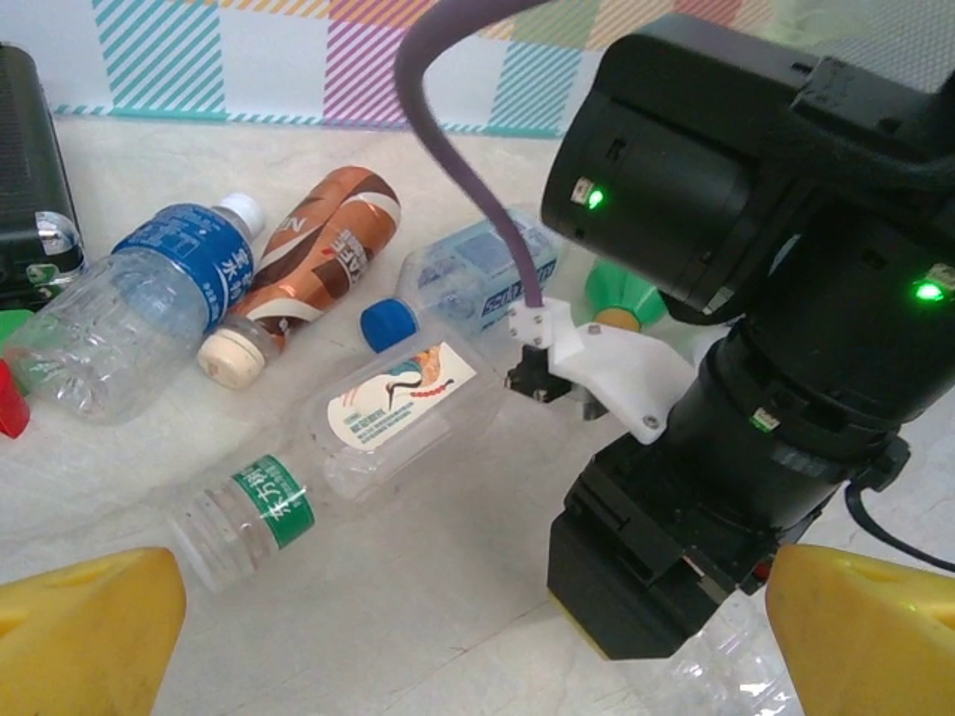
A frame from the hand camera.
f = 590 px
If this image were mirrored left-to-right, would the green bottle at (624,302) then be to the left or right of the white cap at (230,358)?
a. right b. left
b
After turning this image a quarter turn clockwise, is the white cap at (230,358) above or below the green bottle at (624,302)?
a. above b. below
a
